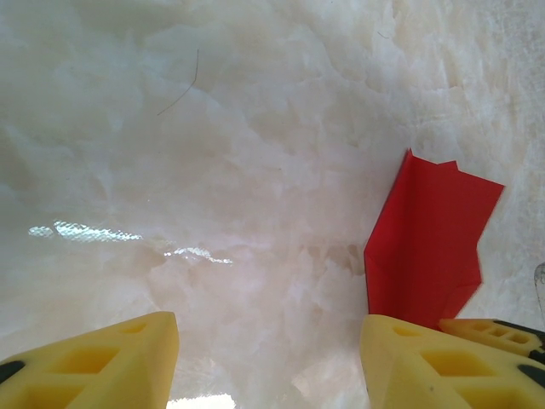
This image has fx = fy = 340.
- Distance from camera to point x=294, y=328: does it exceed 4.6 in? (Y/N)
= Y
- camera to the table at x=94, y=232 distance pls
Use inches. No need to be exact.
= 5
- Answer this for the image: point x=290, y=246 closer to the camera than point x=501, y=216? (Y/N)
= Y
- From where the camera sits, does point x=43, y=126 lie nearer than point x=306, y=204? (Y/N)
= Y
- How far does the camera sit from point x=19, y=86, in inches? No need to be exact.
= 4
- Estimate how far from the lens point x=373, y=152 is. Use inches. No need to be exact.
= 9
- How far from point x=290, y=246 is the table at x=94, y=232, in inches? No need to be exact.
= 4
